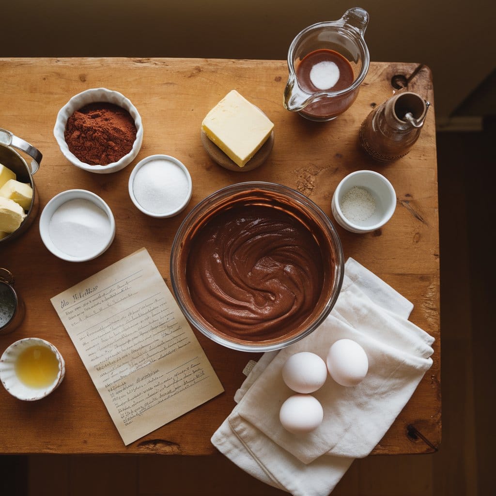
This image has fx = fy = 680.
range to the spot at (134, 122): 83.3 centimeters
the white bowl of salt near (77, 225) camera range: 82.4 centimeters
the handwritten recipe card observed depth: 83.6 centimeters
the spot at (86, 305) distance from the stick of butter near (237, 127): 28.7 centimeters
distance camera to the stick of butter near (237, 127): 81.0 centimeters
